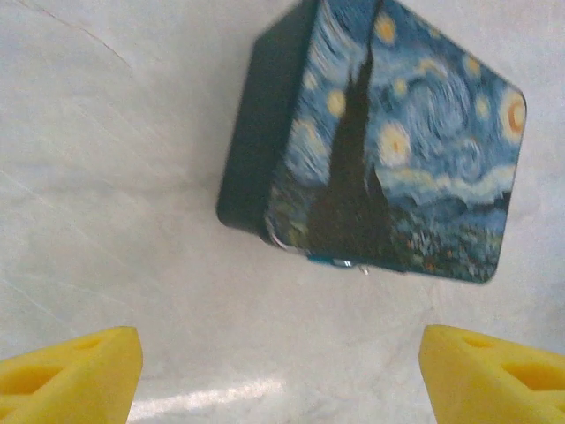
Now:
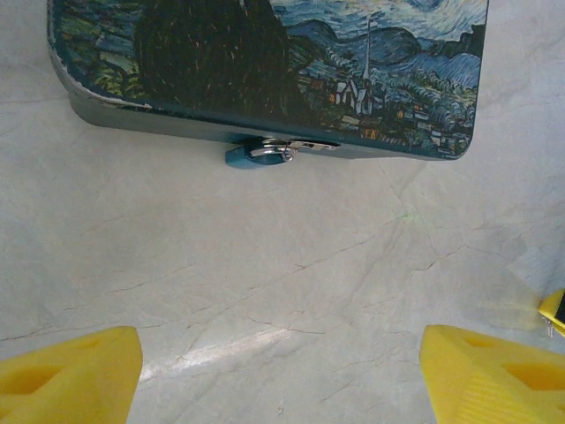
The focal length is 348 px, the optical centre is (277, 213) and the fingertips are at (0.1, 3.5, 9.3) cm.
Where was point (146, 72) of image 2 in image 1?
[310, 231]
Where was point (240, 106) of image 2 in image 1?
[355, 249]
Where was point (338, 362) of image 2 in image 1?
out of view
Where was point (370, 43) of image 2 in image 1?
[436, 208]
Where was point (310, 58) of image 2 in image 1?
[399, 219]
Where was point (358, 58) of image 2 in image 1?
[428, 218]
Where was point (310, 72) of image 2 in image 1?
[398, 228]
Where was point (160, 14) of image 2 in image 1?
[324, 198]
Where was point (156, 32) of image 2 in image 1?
[320, 208]
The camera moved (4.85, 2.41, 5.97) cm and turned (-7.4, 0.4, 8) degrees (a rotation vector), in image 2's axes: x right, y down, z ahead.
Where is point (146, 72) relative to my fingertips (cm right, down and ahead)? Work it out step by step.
In image 1: (310, 231)
Lens distortion: small
Corrected for the turn = (310, 231) rotated by (7.4, -0.4, -8) degrees = (307, 182)
Parallax in x = 307 - 146 = 161 px
Pixels from centre = 307 - 277 = 30 px
Depth = (focal length × move right - pixels from centre × move ahead) / parallax = (348 × 4.85 - 30 × 5.97) / 161 = (1687.8 - 179.1) / 161 = 1508.7 / 161 = 9.4 cm
Right of the camera = (x - centre x) × depth / focal length = (146 - 277) × 9.4 / 348 = -3.5 cm
Down from the camera = (y - centre y) × depth / focal length = (72 - 213) × 9.4 / 348 = -3.8 cm
Offset = (right, down, depth) - fingertips = (-3.5, -3.8, 9.4) - (0.1, 3.5, 9.3) = (-3.6, -7.3, 0.1) cm
Would the fingertips close on that exact spot? no
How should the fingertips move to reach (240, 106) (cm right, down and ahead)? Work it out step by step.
In image 1: (355, 249)
Lens distortion: small
Corrected for the turn = (355, 249) rotated by (7.4, -0.4, -8) degrees = (353, 193)
Parallax in x = 353 - 240 = 113 px
Pixels from centre = 353 - 277 = 76 px
Depth = (focal length × move right - pixels from centre × move ahead) / parallax = (348 × 4.85 - 76 × 5.97) / 113 = (1687.8 - 453.72) / 113 = 1234.08 / 113 = 10.9 cm
Right of the camera = (x - centre x) × depth / focal length = (240 - 277) × 10.9 / 348 = -1.2 cm
Down from the camera = (y - centre y) × depth / focal length = (106 - 213) × 10.9 / 348 = -3.4 cm
Offset = (right, down, depth) - fingertips = (-1.2, -3.4, 10.9) - (0.1, 3.5, 9.3) = (-1.3, -6.9, 1.6) cm
Would the fingertips close on that exact spot? no
